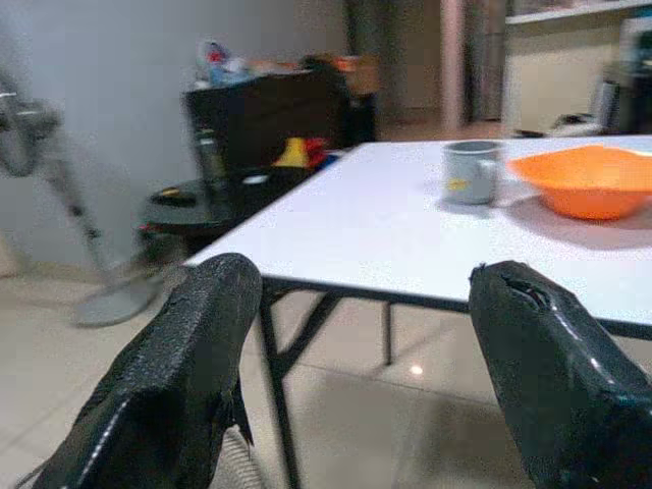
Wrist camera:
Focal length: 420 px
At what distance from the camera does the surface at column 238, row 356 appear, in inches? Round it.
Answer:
3 in
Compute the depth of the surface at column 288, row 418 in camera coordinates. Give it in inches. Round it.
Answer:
25 in
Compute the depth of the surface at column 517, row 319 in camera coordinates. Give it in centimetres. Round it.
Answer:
8 cm
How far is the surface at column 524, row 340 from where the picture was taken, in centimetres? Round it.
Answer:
7 cm
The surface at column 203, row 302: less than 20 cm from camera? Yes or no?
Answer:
yes
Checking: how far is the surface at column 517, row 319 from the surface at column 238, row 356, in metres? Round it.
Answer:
0.06 m
